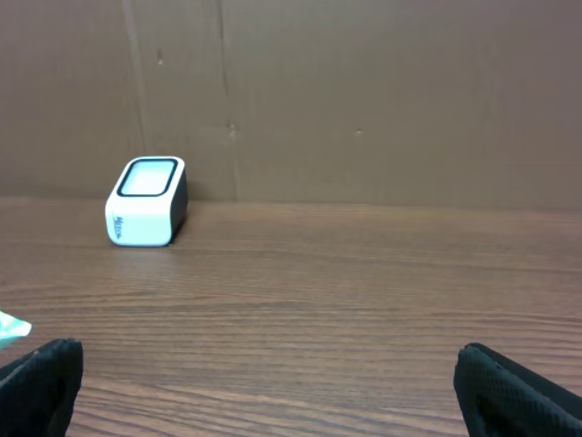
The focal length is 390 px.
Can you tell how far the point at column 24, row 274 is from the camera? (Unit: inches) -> The point at column 24, row 274 sits about 18.1 in away.
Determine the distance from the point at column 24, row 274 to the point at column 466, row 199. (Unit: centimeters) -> I'd say 61.5 cm.
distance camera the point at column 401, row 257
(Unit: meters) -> 0.487 m from the camera.
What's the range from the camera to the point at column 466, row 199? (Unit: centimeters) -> Roughly 60.8 cm.
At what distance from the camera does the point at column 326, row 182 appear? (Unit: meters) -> 0.624 m or so.
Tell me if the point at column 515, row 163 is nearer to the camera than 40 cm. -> no
